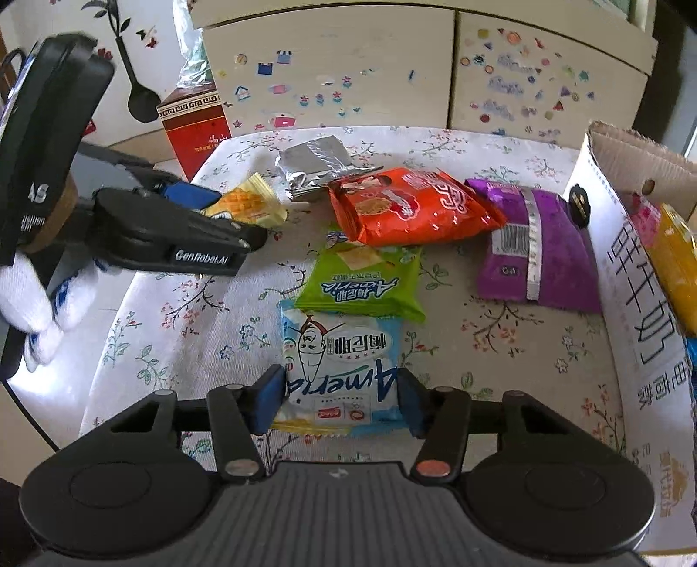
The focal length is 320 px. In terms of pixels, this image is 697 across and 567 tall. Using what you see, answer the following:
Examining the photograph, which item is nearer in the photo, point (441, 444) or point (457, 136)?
point (441, 444)

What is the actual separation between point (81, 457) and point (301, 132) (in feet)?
1.218

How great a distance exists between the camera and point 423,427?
91 mm

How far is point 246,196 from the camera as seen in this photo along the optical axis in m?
0.237

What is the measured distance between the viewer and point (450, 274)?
202 mm

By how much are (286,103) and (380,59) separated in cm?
11.7

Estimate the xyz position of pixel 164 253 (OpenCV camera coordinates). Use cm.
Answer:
(-7.2, -1.8, 12.0)

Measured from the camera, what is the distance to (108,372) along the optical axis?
183 mm

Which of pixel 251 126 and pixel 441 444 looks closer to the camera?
pixel 441 444

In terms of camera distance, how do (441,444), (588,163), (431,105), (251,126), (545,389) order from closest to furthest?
(441,444) < (545,389) < (588,163) < (431,105) < (251,126)

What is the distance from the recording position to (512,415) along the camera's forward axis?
7.2cm

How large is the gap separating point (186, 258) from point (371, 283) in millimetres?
96

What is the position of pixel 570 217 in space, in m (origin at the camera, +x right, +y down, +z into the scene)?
(0.168, -0.058, 0.185)

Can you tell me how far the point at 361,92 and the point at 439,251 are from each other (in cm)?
21.5

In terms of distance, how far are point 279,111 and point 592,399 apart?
0.399 meters

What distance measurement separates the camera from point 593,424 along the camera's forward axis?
0.132 metres

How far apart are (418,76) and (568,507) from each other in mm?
363

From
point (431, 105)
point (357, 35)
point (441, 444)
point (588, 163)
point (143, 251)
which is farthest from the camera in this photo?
point (431, 105)

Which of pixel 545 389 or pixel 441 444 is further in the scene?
pixel 545 389

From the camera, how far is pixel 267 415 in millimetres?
105

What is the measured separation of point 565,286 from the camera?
6.80 inches

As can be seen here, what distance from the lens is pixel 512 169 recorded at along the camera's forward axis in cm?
27.0

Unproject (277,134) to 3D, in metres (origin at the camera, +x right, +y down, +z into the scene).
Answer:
(-0.072, -0.192, 0.343)
